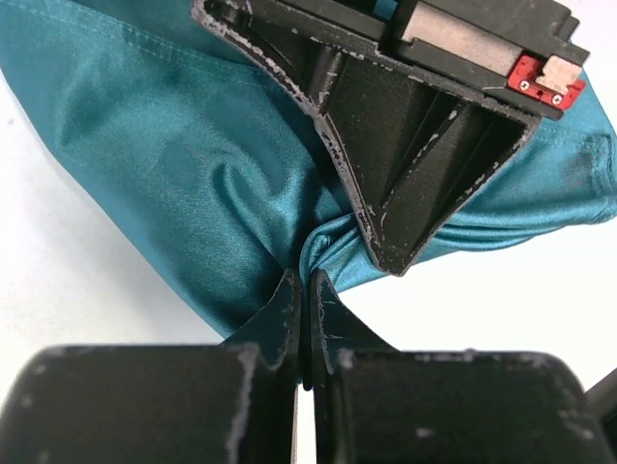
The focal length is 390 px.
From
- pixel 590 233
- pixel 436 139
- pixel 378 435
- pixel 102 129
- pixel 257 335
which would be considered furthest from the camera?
pixel 590 233

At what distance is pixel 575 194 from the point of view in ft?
0.552

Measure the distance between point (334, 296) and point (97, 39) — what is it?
0.128 m

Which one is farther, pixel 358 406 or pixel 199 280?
pixel 199 280

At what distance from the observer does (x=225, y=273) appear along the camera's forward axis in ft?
0.492

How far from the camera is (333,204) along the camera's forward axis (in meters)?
0.161

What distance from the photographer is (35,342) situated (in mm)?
156

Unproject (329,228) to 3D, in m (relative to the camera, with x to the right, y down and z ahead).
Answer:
(0.008, -0.002, 0.157)

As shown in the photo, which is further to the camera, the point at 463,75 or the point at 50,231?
the point at 50,231

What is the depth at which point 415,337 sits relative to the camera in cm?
17.7

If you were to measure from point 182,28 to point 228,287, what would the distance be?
10.1 centimetres

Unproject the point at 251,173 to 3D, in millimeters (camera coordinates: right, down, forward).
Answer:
(-22, -23, 152)

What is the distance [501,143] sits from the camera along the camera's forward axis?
0.119m

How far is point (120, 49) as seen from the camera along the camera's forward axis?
146mm

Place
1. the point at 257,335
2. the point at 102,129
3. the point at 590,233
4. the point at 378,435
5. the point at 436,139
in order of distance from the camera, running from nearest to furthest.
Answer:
the point at 378,435
the point at 257,335
the point at 436,139
the point at 102,129
the point at 590,233

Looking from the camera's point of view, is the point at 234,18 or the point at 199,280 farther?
the point at 199,280

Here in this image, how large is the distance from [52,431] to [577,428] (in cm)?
4.1

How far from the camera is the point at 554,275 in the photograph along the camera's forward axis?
0.185 m

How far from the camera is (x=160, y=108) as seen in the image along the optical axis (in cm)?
15.0

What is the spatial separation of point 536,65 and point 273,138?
0.092 meters

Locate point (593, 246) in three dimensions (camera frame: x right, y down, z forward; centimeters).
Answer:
(13.9, 0.7, 18.7)

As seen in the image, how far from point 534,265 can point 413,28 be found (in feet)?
0.458
